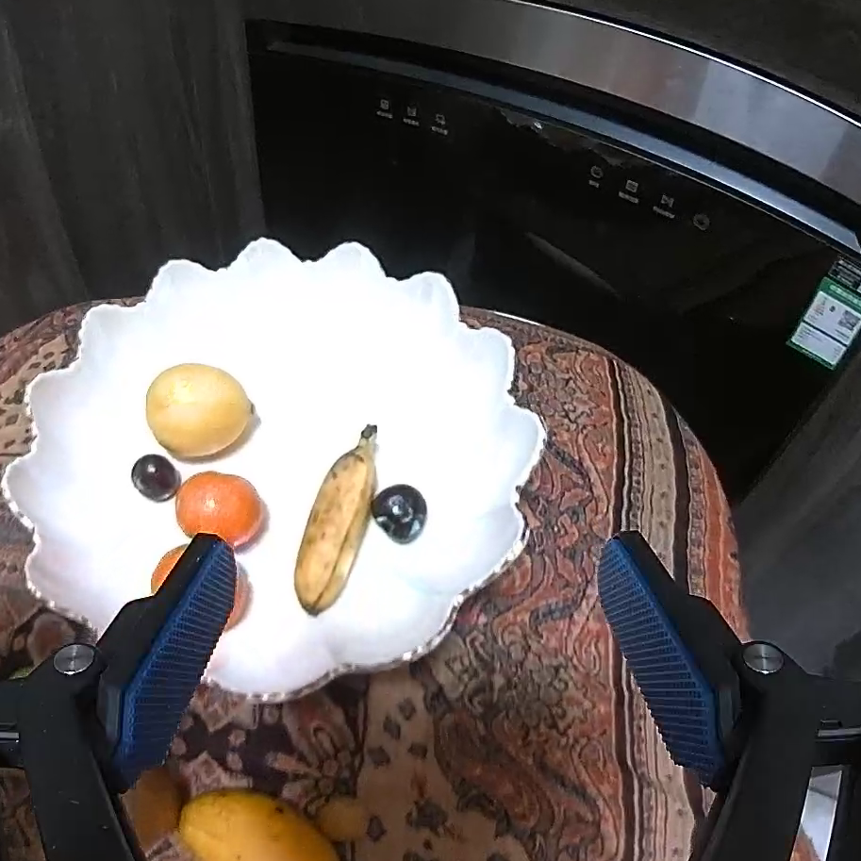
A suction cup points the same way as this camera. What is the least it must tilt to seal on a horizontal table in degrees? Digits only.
37
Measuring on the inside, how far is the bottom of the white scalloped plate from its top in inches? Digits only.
2.3
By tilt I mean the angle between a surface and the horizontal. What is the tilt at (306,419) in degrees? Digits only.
11
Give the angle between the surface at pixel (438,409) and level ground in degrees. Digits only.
38
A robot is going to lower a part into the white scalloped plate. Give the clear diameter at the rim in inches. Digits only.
10.3
